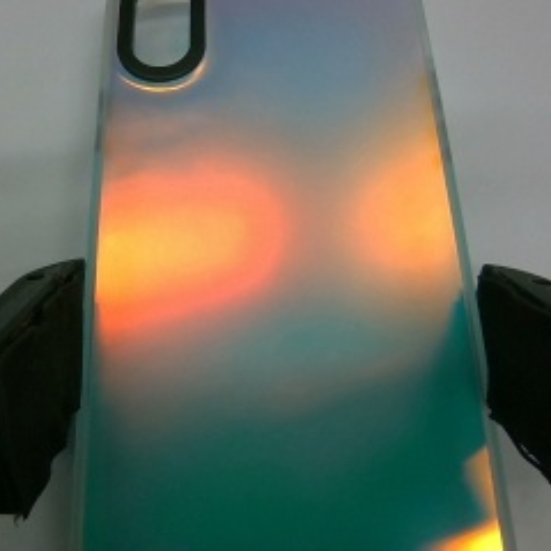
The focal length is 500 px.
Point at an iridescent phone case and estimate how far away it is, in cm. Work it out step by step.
Location: (283, 425)
Endpoints: (92, 275), (469, 275)
Size in the image = 469 - 92 = 377 px
True size: about 6.5 cm
Depth = focal length * true size / size in the image = 500 * 6.5 / 377 = 8.6 cm
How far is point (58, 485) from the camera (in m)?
0.085
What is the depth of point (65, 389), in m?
0.080
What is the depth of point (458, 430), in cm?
8.0
